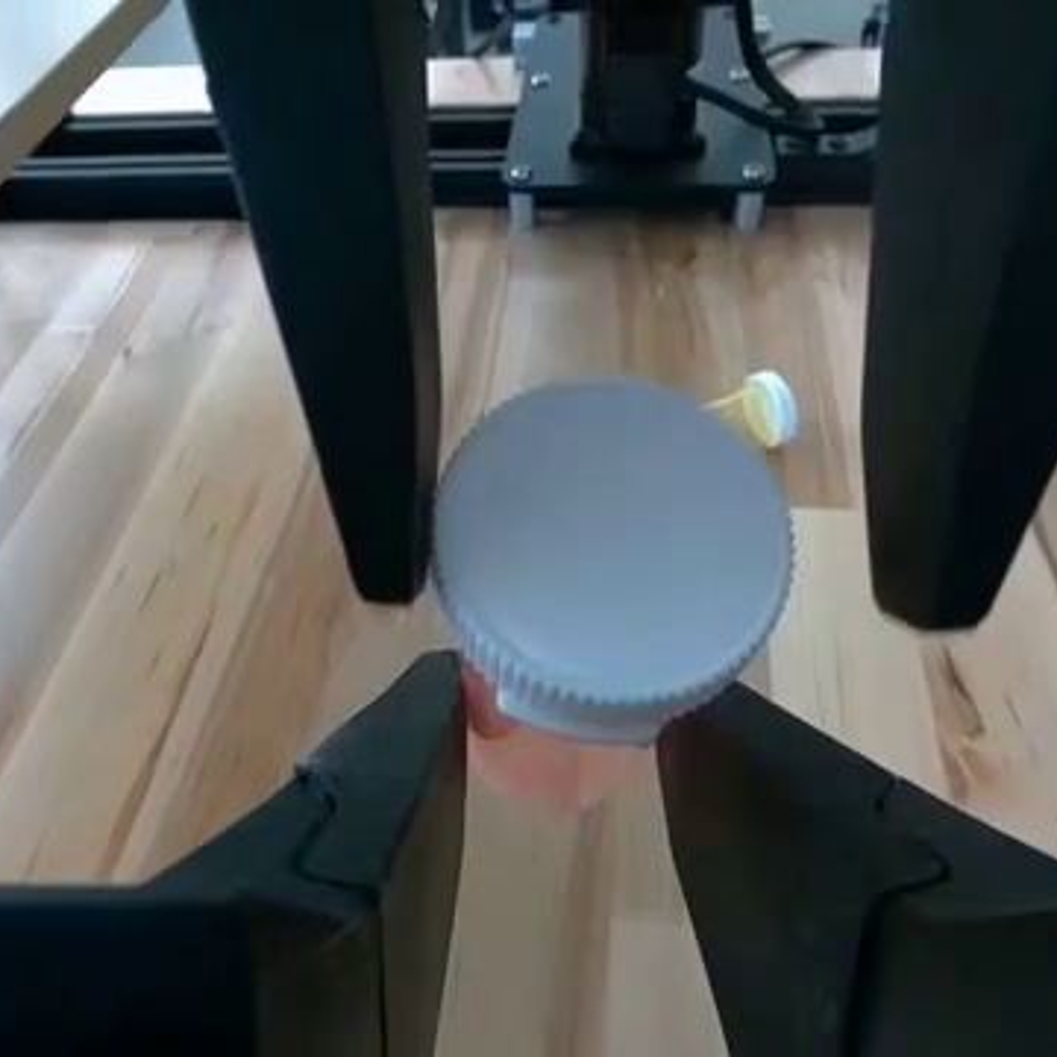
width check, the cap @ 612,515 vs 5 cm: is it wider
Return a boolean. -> false
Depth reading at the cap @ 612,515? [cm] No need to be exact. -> 7
